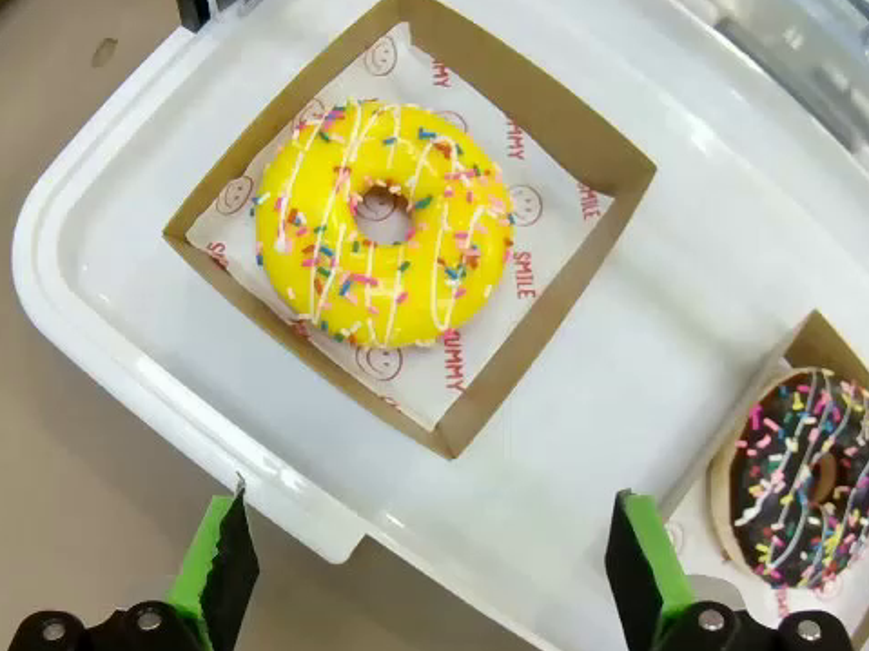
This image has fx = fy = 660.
Suppose a light puff of air blows the yellow donut seen at (372, 294) slightly toward the camera's left. Do the yellow donut seen at (372, 294) and the sprinkled donut seen at (804, 481) end up further apart or closer together?
Answer: further apart
With x increasing toward the image's left edge, which of the yellow donut seen at (372, 294) or the sprinkled donut seen at (804, 481) has the larger x?
Answer: the yellow donut
